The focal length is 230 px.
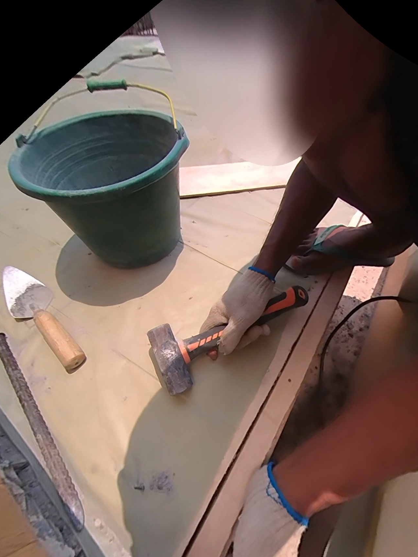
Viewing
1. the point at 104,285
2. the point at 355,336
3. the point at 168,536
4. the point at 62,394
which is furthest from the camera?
the point at 355,336

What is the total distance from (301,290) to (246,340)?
0.139 m

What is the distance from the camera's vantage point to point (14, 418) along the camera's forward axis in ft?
1.129

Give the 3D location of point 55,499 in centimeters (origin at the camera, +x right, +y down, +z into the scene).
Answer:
(-19.5, 28.0, 29.2)

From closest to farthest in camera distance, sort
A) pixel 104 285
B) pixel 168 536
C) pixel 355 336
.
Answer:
pixel 168 536 < pixel 104 285 < pixel 355 336

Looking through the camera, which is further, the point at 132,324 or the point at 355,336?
the point at 355,336

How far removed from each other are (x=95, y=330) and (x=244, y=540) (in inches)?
13.90

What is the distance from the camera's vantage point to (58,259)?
0.507 meters

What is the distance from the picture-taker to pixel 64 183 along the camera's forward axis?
46.2 centimetres

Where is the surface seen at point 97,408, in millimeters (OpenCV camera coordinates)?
(-169, 199, 351)

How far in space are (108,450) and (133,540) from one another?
9.7 centimetres

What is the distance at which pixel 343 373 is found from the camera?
23.13 inches

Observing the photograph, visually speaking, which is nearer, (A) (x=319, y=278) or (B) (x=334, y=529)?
(B) (x=334, y=529)

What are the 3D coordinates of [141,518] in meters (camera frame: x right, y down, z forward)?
(-0.081, 0.292, 0.281)

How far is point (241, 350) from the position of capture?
39.6 cm

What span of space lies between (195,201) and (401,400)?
588mm

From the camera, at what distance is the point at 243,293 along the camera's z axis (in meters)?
0.368

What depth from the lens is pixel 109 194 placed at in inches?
12.24

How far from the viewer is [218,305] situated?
377mm

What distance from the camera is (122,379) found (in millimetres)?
378

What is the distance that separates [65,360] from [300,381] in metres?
0.378

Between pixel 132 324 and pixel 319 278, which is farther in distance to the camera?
pixel 319 278

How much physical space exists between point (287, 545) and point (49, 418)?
0.342 m
